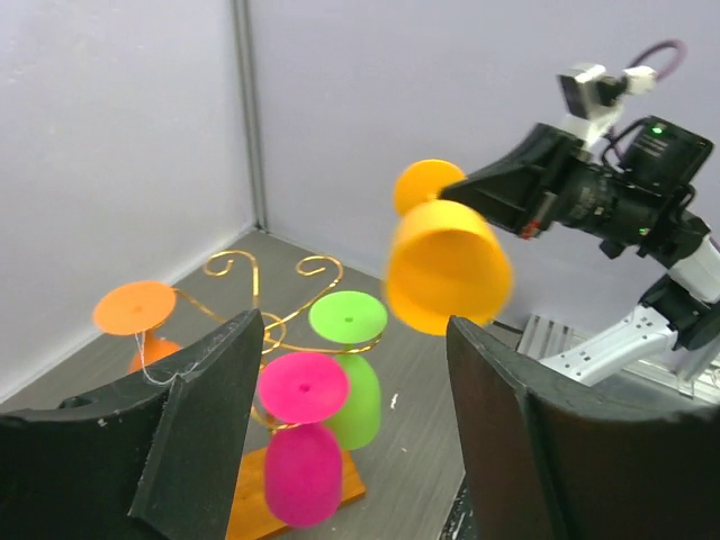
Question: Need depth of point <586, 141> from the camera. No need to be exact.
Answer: 15in.

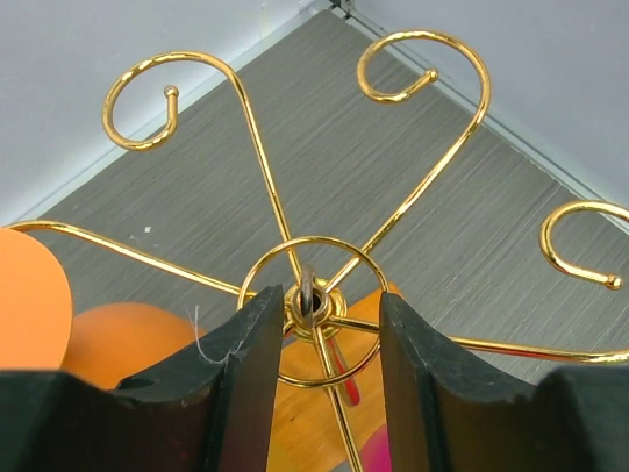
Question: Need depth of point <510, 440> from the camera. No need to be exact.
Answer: 2in.

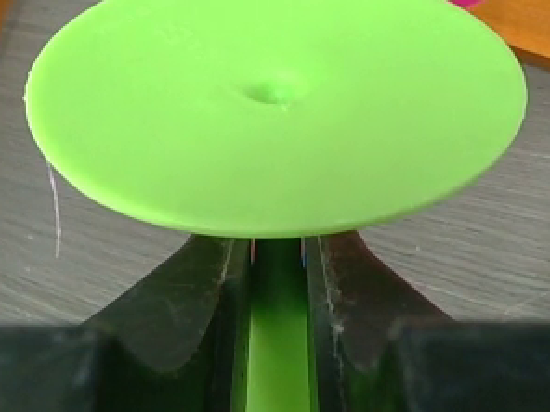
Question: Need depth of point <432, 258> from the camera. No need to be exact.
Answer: 16in.

